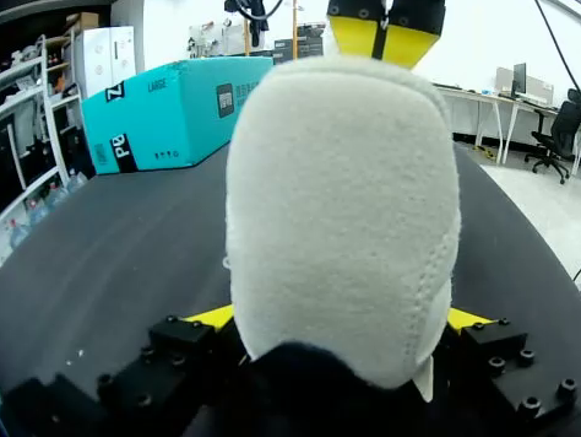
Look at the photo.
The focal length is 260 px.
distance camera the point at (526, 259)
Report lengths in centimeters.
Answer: About 13.5 cm from the camera.
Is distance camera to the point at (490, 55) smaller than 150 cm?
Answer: No
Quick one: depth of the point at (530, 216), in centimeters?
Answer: It's 126.7 cm away.
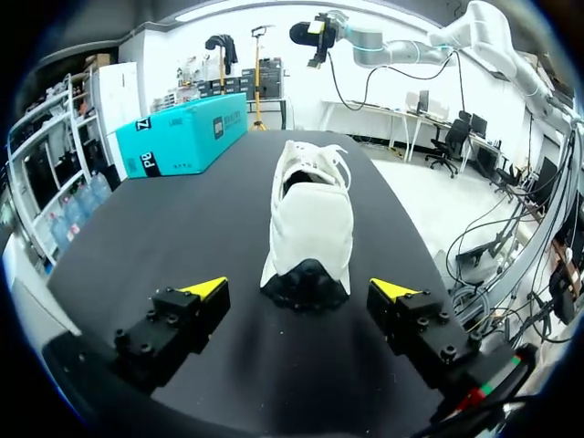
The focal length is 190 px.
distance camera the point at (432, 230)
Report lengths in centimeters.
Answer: About 135.3 cm from the camera.
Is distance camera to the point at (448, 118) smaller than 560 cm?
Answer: Yes
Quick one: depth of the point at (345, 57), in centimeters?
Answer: It's 217.5 cm away.
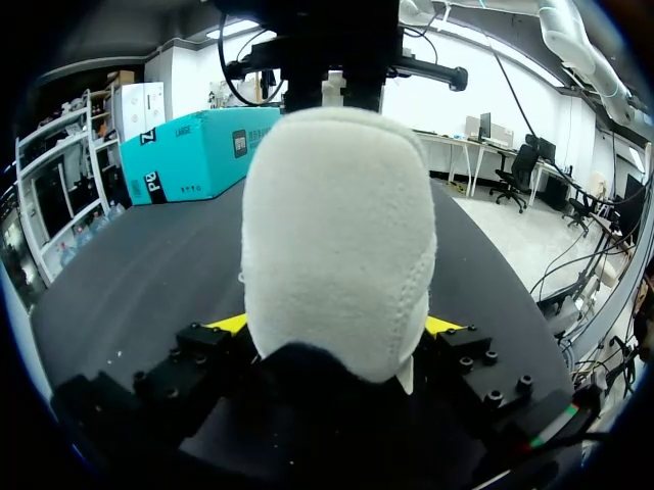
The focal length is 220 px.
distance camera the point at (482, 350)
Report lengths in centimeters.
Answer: About 6.1 cm from the camera.
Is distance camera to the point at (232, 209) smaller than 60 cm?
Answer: Yes
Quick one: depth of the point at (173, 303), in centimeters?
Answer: It's 13.7 cm away.
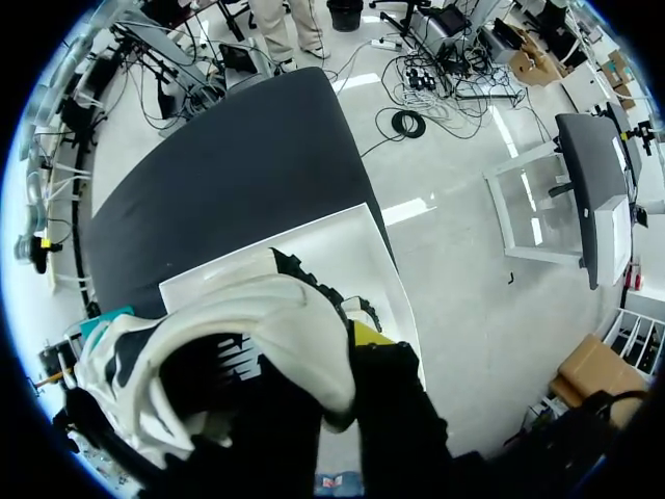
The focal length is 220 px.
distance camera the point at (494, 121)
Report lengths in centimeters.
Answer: About 109.0 cm from the camera.
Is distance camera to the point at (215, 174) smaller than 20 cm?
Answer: No
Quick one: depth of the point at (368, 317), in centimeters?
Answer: It's 34.4 cm away.
